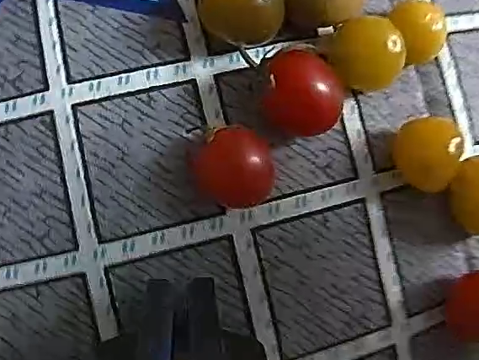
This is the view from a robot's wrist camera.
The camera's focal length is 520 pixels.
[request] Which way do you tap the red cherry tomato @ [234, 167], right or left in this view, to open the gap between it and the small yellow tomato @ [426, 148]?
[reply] left
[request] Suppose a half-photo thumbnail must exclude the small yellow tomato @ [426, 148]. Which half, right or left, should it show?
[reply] left
